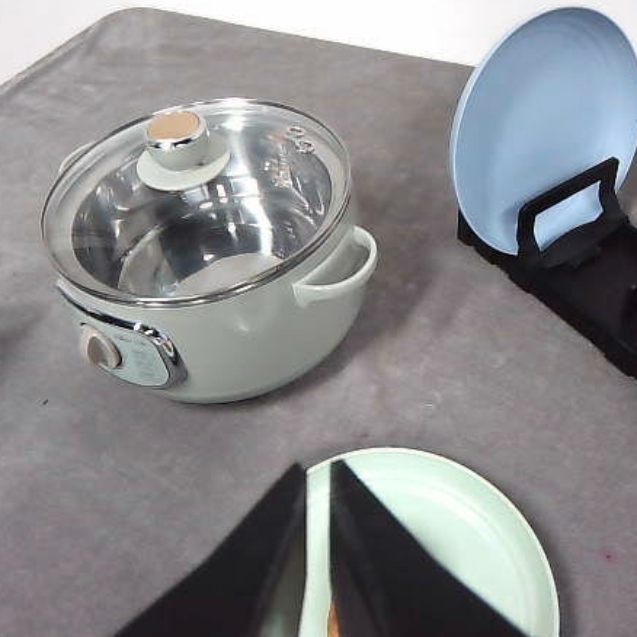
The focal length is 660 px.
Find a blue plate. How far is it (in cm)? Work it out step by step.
Pixel: (551, 106)
Opposite edges: (454, 180), (636, 62)
Span in pixels = √((636 - 454)² + (180 - 62)²) = 217 px
Physical span ≈ 19.0 cm
Depth = focal length × physical span / span in pixels = 660 × 19.0 / 217 = 57.8 cm
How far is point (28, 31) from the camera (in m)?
1.25
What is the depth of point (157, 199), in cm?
58.2
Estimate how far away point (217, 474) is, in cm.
49.8
